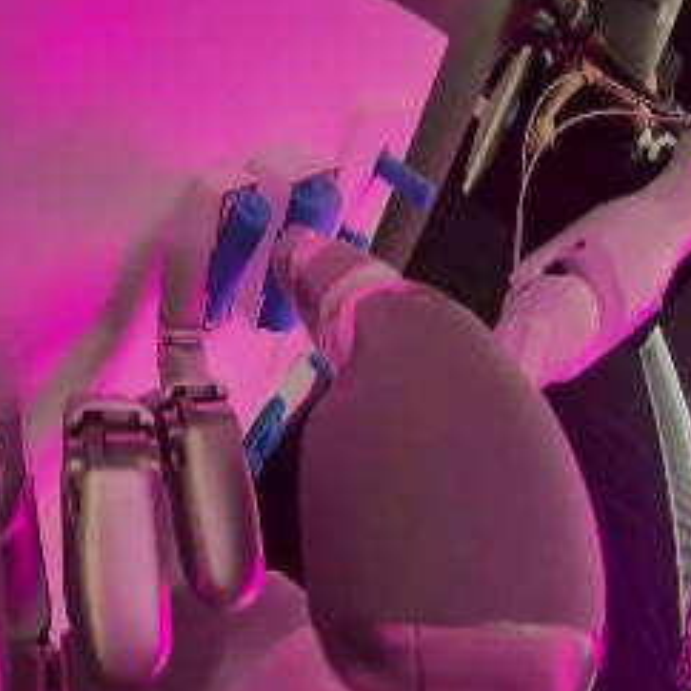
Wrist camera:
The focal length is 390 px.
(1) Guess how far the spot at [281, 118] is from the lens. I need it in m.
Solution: about 0.148 m
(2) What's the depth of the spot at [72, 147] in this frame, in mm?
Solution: about 72 mm
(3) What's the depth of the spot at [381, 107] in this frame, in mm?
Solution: about 237 mm
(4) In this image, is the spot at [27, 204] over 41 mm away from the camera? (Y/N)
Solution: Y
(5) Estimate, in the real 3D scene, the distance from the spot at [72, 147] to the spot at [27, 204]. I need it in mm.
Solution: about 16 mm
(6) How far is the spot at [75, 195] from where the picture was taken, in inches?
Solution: about 3.1 in
